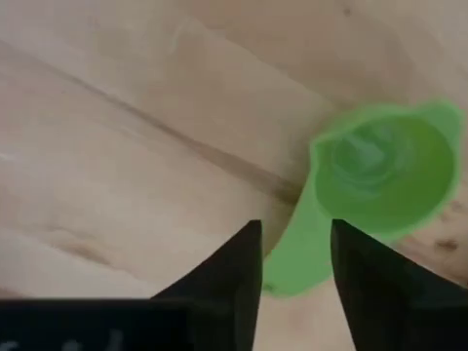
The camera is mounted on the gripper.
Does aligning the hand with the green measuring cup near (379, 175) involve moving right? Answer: Yes.
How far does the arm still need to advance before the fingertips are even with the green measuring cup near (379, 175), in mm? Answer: 49
